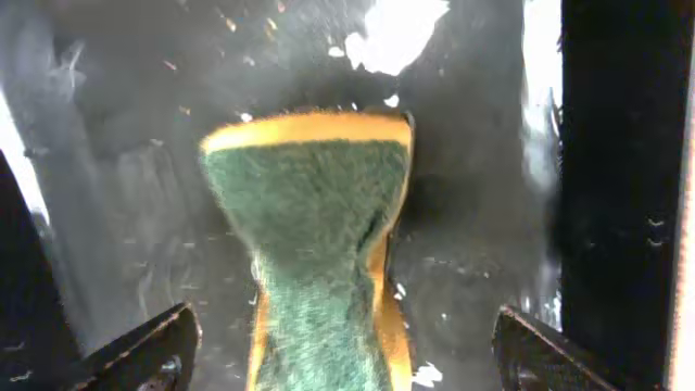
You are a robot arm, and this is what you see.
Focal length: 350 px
How far forward must the end effector still travel before its fingertips draw level with the sponge at pixel (307,172) (centimeters)? Tell me briefly.
Roughly 0.8 cm.
lateral/vertical alignment correction for the sponge at pixel (307,172)
(in centimeters) Use a full sentence.
0.9 cm to the left and 4.0 cm up should do it.
